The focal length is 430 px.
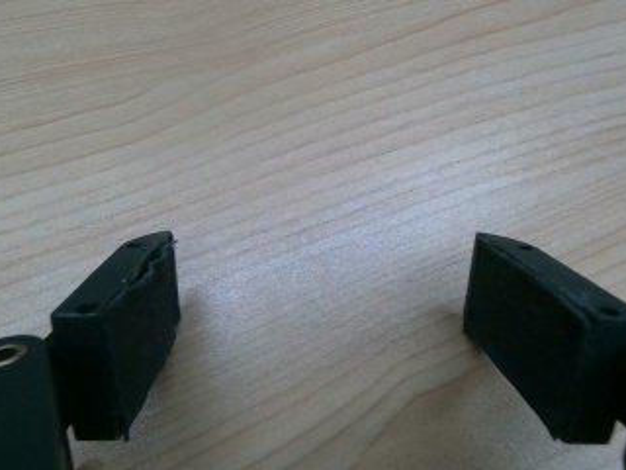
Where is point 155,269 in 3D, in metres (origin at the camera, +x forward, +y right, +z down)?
(0.078, -0.030, 0.006)

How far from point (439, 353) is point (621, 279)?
0.179 ft

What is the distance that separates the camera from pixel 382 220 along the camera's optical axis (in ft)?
0.40

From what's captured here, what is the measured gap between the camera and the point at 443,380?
100mm

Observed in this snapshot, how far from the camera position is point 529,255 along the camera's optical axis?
81 mm

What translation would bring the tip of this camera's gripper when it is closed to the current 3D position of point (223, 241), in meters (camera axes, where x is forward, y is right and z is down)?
(0.000, -0.025, -0.006)

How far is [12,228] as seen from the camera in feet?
0.36

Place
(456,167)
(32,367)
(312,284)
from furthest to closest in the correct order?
(456,167) > (312,284) > (32,367)

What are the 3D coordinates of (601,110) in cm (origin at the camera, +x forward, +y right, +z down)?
(14.7, 9.5, -4.1)

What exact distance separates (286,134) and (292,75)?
27mm

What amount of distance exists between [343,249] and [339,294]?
0.01 meters

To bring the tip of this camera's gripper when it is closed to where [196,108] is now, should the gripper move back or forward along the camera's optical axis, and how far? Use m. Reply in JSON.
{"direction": "forward", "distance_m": 0.023}

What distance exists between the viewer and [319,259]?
113 millimetres

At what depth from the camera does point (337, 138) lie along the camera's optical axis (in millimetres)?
135

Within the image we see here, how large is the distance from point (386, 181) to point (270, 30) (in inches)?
3.09

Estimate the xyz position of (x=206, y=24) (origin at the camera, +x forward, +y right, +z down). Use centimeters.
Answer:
(15.9, -4.1, -8.0)

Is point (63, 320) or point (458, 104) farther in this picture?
point (458, 104)

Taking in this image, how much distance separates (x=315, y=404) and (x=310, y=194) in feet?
0.19

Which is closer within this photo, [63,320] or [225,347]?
[63,320]

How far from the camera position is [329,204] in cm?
12.2

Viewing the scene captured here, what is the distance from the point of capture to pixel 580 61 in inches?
6.26

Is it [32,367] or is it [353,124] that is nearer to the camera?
[32,367]

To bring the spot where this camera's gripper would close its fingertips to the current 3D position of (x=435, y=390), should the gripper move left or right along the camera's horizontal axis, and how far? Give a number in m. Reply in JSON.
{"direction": "right", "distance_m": 0.027}

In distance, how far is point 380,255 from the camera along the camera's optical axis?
11.5 cm

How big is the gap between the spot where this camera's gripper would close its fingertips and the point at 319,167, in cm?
3.1

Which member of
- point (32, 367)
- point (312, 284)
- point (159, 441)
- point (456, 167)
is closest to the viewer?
point (32, 367)

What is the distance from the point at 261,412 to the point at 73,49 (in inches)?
5.60
